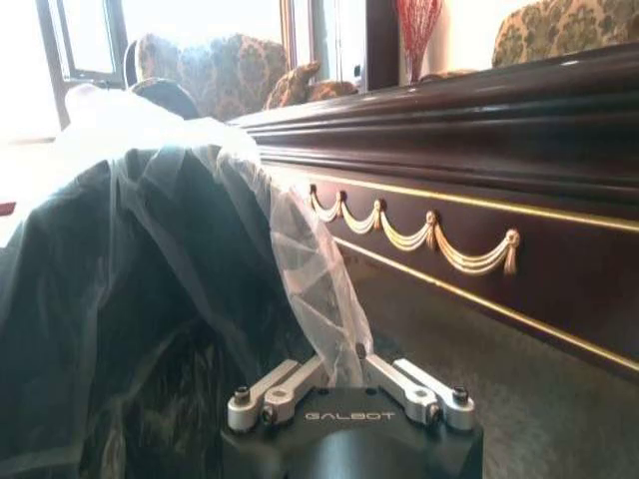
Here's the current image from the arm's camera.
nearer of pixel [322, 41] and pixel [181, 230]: pixel [181, 230]
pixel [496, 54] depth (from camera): 2.05 metres
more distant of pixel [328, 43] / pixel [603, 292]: pixel [328, 43]
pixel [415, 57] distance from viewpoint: 2.76 metres
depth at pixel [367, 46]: 2.88 metres
